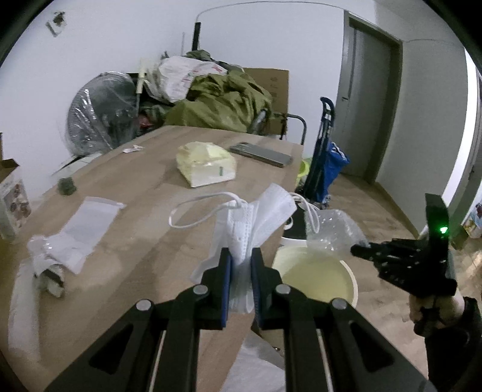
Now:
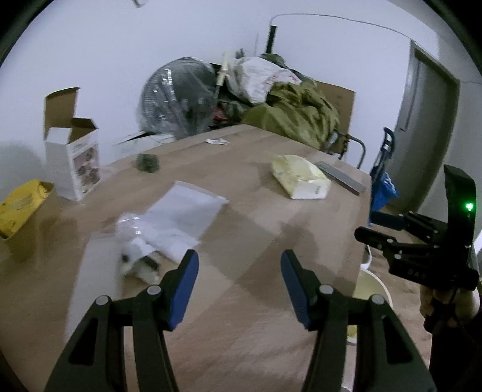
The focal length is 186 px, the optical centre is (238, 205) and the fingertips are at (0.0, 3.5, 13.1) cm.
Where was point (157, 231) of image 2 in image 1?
[60, 247]
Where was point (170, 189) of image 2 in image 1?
[80, 206]
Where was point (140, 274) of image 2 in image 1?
[48, 288]
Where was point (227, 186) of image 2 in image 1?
[132, 190]
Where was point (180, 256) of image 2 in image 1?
[75, 266]
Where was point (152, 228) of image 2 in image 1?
[57, 245]
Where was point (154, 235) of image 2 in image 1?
[58, 251]
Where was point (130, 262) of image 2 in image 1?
[38, 278]
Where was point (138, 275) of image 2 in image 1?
[48, 289]
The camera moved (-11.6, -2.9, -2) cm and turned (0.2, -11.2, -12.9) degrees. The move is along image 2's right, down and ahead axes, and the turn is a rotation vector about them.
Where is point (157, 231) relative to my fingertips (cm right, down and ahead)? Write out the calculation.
In image 1: (60, 247)
Lens distortion: too large to triangulate
Depth ≈ 24.8 cm
Right of the camera ≈ -11.7 cm
Down from the camera ≈ 3.7 cm
From the fingertips = (right, down, depth) - fingertips = (-11.7, 3.7, 24.8) - (0.0, 3.5, 13.1) = (-11.7, 0.2, 11.7) cm
Is that point where the fingertips would close? no
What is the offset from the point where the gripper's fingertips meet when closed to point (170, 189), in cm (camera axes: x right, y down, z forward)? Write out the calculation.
In image 1: (80, 206)
Lens distortion: too large to triangulate
Depth ≈ 34.1 cm
Right of the camera ≈ -13.0 cm
Down from the camera ≈ -3.1 cm
From the fingertips = (right, down, depth) - fingertips = (-13.0, -3.1, 34.1) - (0.0, 3.5, 13.1) = (-13.0, -6.6, 21.0) cm
Is that point where the fingertips would close? no
